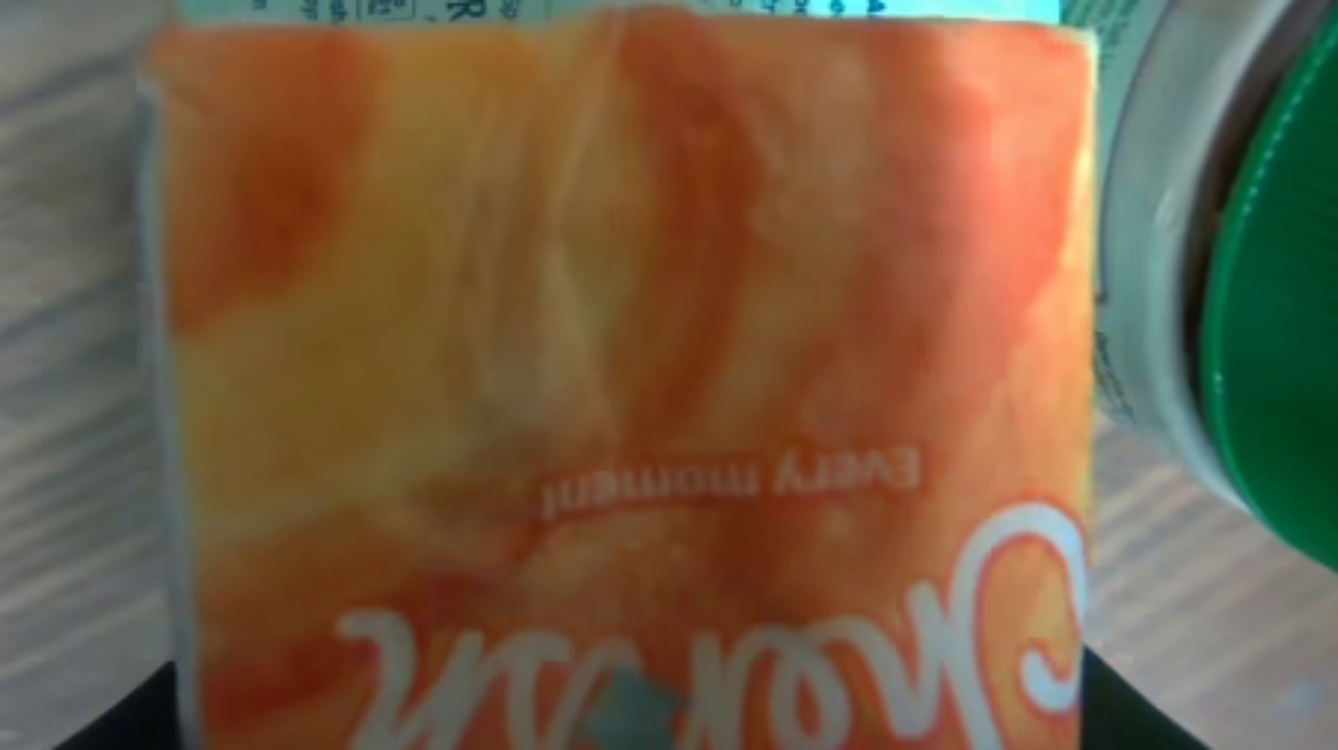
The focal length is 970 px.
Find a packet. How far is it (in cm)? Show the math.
Pixel: (621, 280)
Edge pixels: (164, 392), (1090, 392)
Size in pixels = 1090 - 164 = 926 px
Actual size ≈ 5.4 cm
Distance from the camera = focal length · actual size / size in pixels = 970 · 5.4 / 926 = 5.7 cm
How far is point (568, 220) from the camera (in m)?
0.054
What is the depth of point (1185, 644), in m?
0.182
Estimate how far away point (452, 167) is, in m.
0.053
